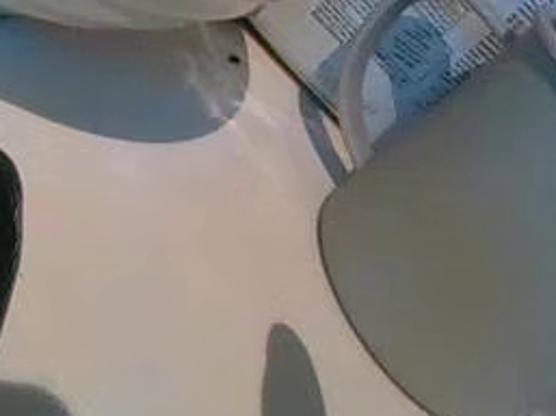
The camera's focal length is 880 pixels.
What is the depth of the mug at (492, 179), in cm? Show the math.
True size: about 9.6 cm
Edge pixels: (430, 411), (535, 20)
Size in the image = sqrt((535 - 430)^2 + (411 - 20)^2) = 405 px
Distance = focal length * true size / size in the image = 880 * 9.6 / 405 = 20.9 cm
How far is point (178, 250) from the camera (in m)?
0.185
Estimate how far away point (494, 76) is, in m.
0.205
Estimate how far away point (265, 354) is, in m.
0.182
